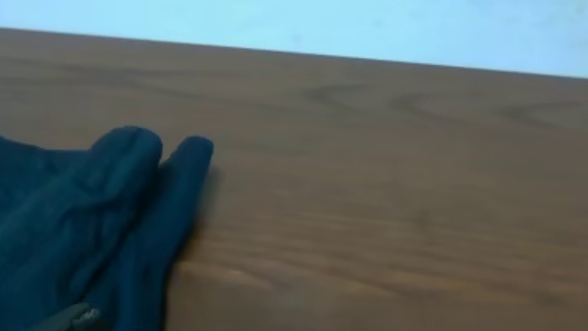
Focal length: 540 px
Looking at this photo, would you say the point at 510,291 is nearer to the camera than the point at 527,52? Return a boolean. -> True
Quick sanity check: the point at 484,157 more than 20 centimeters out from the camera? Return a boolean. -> True
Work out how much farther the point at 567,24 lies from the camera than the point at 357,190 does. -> Around 14.4 centimeters.
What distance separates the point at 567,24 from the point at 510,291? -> Around 36.3 centimeters.
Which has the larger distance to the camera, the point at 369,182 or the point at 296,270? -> The point at 369,182.
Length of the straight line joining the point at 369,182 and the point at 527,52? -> Around 29.3 centimeters.
